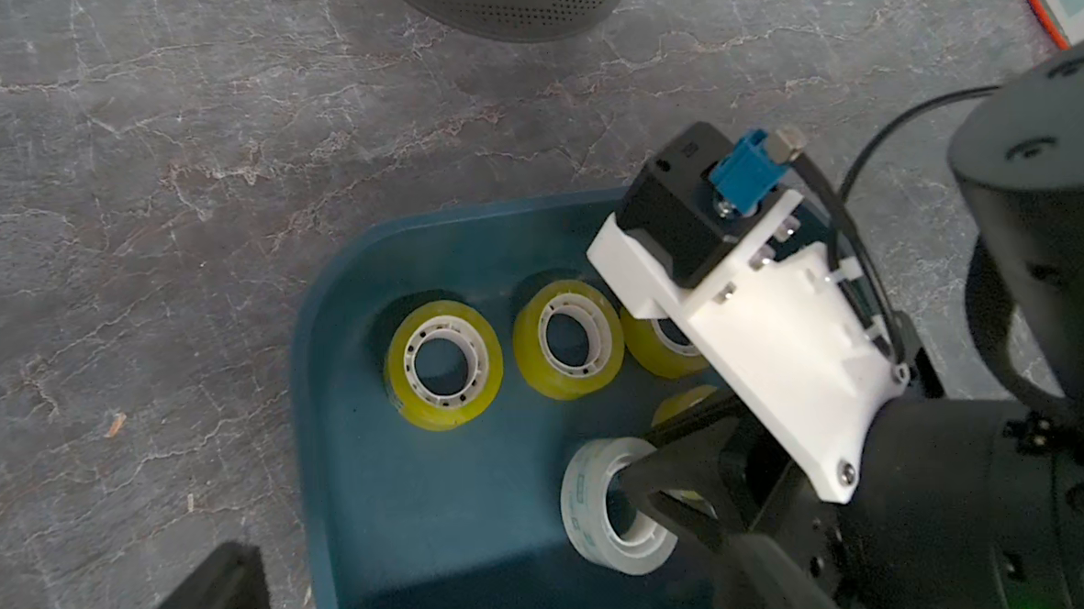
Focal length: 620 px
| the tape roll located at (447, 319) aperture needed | 5.0 centimeters |
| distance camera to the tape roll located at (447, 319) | 26.3 centimeters |
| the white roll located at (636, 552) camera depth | 24.2 centimeters |
